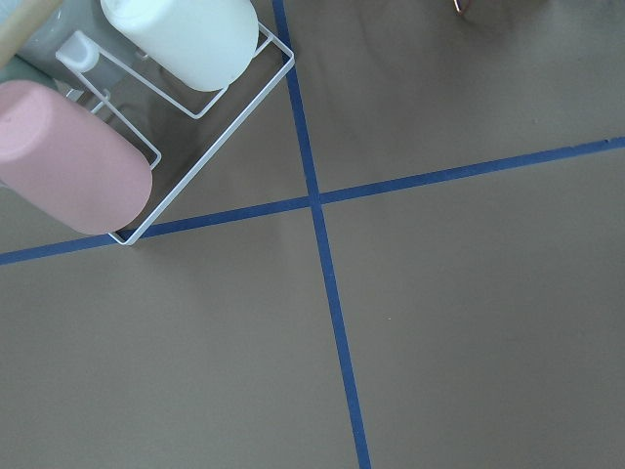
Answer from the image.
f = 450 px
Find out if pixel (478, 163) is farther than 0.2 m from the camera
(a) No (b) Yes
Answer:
(b)
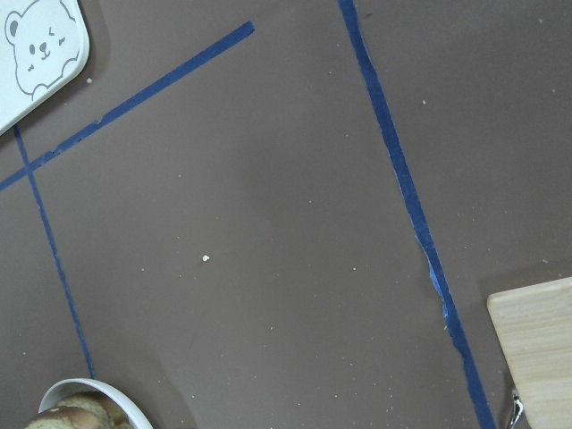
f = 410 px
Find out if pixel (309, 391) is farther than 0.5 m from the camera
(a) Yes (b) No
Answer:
(b)
